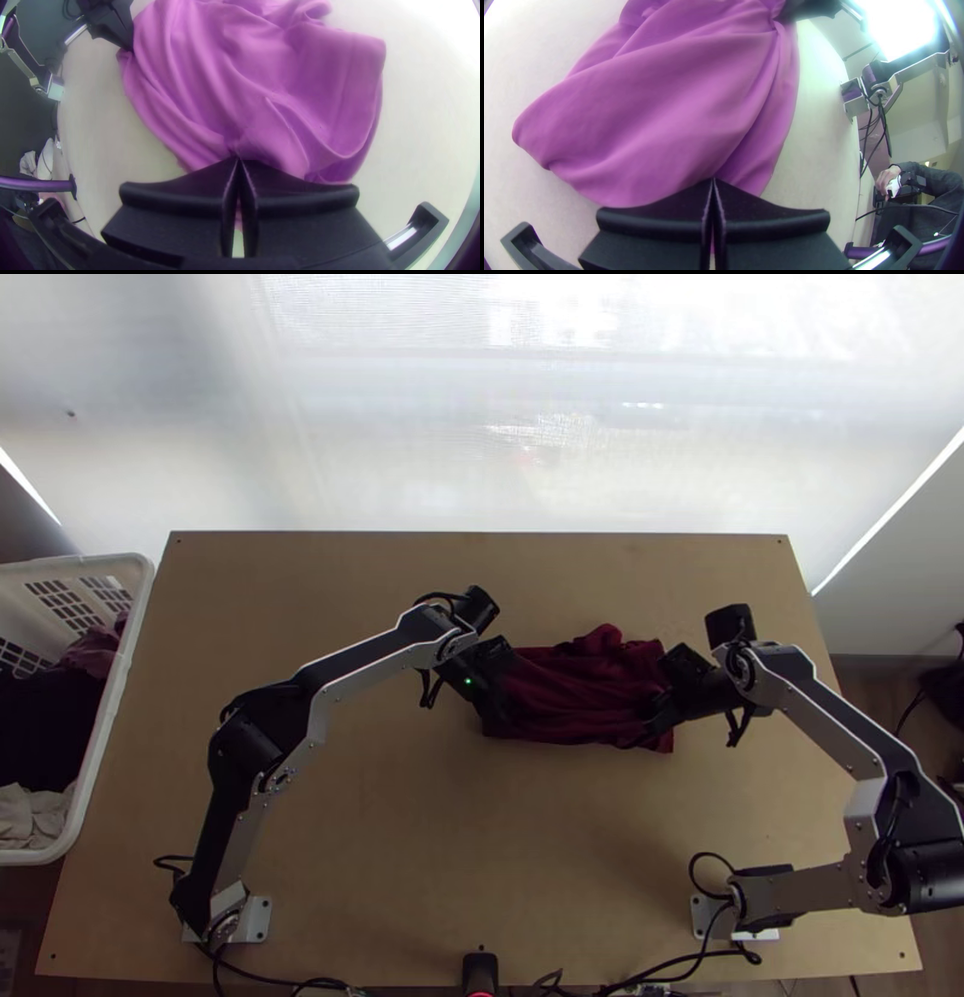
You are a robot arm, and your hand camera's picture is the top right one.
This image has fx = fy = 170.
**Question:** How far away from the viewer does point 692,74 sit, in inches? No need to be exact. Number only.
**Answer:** 4

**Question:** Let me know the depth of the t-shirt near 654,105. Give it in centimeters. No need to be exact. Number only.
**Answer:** 9

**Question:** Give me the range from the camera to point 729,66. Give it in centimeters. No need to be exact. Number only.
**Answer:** 11

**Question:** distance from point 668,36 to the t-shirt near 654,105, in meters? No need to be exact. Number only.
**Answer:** 0.06

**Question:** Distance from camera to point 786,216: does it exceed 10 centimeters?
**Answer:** Nope.

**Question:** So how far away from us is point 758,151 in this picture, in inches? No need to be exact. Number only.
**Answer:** 5

